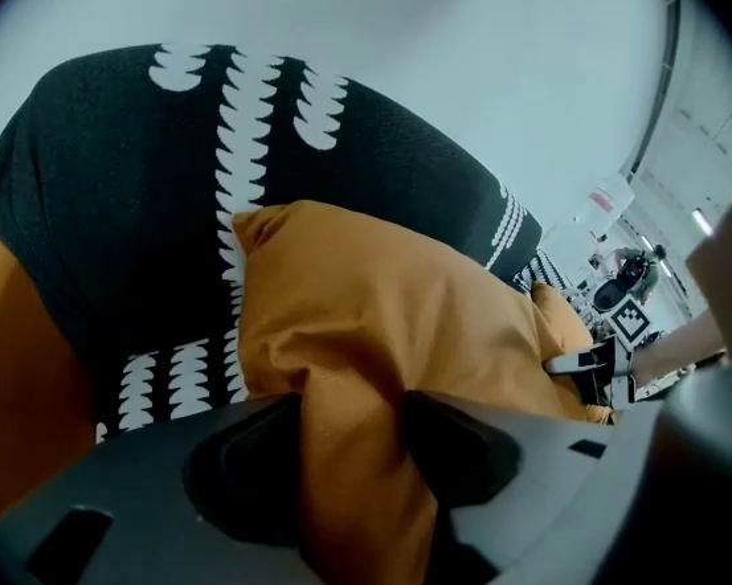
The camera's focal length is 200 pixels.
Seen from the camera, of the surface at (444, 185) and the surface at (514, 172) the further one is the surface at (514, 172).
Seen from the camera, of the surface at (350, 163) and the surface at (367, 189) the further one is the surface at (367, 189).
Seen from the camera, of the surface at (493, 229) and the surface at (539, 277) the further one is the surface at (539, 277).
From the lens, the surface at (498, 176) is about 0.43 meters away.
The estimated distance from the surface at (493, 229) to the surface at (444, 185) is 0.25 meters.
